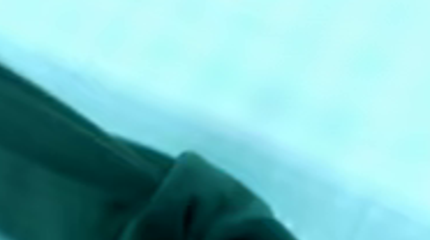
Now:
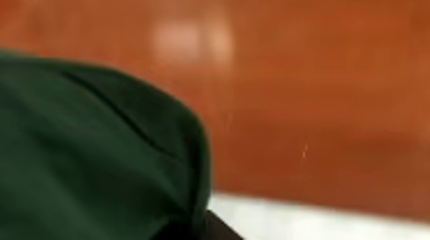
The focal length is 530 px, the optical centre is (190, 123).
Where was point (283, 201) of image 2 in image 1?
out of view
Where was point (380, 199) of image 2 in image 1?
out of view
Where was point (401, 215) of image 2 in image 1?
out of view
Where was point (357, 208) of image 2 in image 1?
out of view
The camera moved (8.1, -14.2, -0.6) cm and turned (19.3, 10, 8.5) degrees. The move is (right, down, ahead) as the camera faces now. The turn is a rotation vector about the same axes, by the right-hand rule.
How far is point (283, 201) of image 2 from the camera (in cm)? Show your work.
Match in image 1: out of view, so can't triangulate
Depth by eye ≈ 71.1 cm
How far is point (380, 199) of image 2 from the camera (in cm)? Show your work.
Match in image 1: out of view, so can't triangulate
Depth by eye ≈ 68.6 cm
